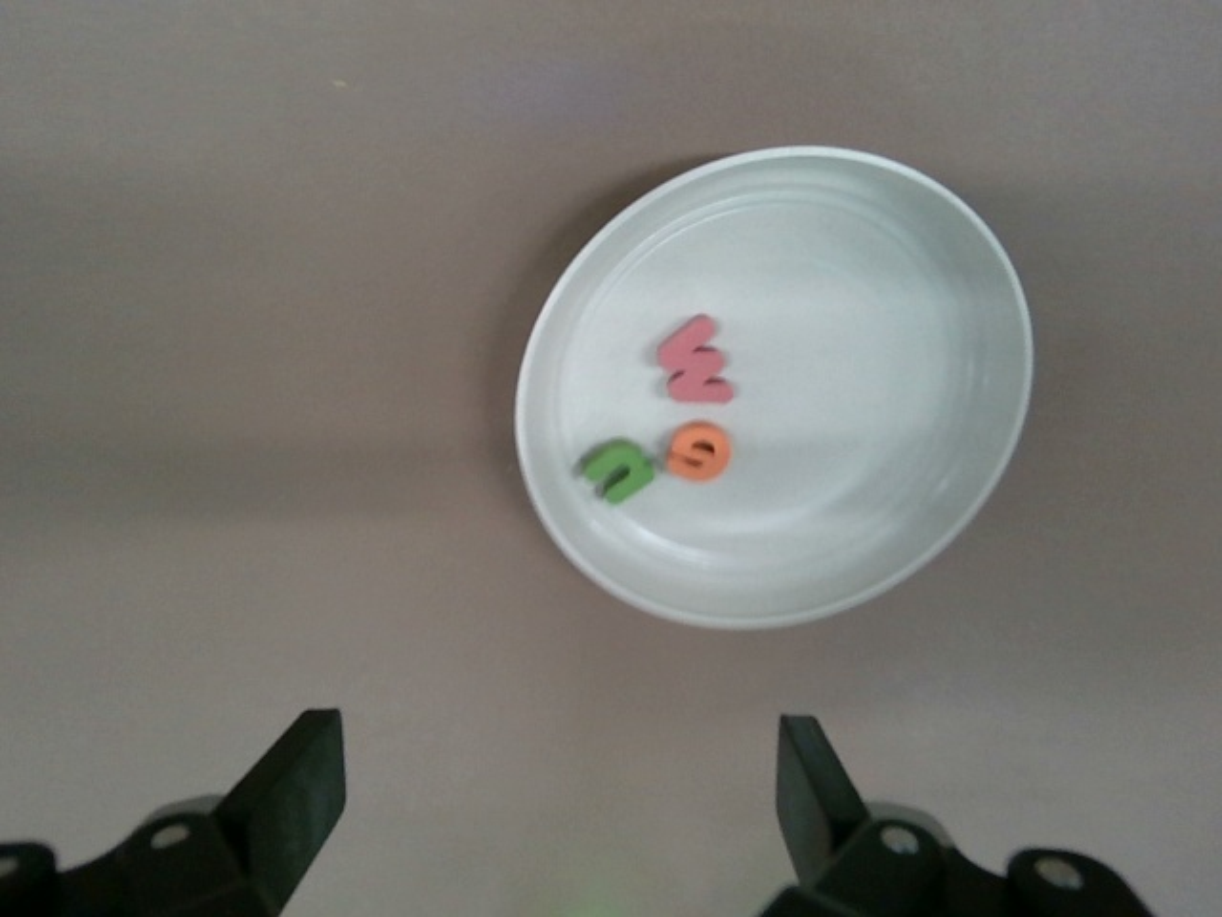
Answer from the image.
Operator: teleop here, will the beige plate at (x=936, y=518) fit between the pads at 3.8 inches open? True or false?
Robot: False
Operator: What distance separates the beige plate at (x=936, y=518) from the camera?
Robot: It's roughly 12.6 inches from the lens.
